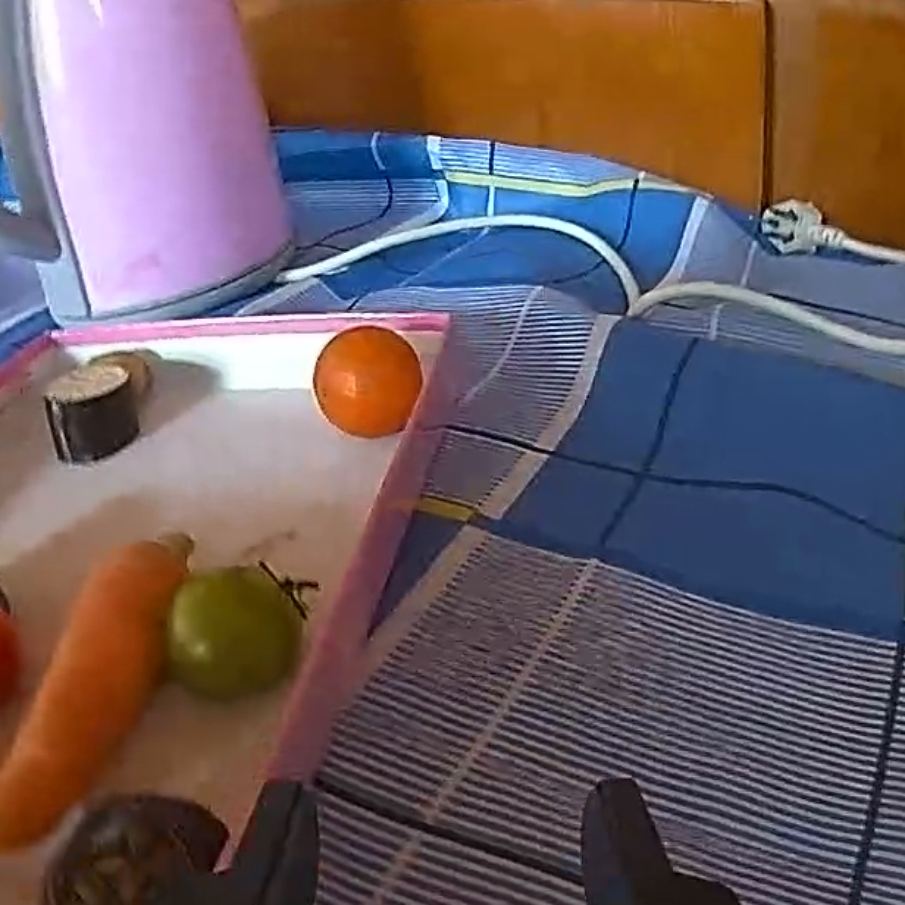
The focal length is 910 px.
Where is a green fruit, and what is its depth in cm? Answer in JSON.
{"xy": [234, 626], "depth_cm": 20.9}
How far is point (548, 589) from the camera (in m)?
0.256
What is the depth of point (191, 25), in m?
0.366
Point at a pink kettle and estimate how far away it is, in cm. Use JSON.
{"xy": [137, 135], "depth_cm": 37.7}
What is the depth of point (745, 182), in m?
0.478
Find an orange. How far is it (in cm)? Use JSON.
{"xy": [365, 375], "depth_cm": 30.0}
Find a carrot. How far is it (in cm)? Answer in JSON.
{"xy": [96, 686], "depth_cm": 19.9}
